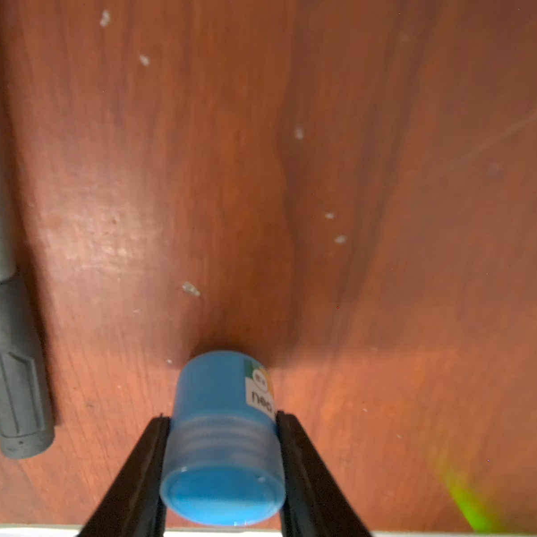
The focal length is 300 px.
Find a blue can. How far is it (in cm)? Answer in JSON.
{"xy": [222, 472], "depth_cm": 7.0}
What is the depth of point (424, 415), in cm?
12.3
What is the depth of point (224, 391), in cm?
8.4
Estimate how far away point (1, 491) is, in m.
0.151
